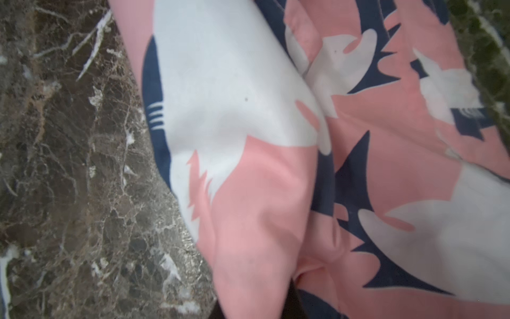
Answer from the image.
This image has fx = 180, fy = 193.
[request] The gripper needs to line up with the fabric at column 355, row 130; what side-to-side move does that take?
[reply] Right: 7.0 centimeters.
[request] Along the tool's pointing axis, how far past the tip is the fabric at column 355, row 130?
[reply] 5.9 centimeters.
